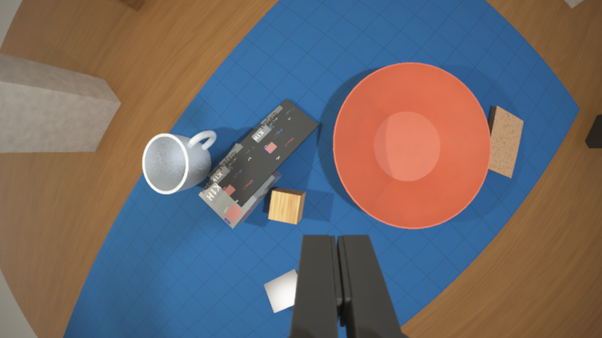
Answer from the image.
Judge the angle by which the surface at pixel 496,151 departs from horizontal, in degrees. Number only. 14
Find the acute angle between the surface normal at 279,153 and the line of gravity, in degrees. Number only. 25
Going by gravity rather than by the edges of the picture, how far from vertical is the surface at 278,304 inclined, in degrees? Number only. 59
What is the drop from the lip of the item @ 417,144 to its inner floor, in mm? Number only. 59
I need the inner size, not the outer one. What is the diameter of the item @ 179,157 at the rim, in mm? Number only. 80
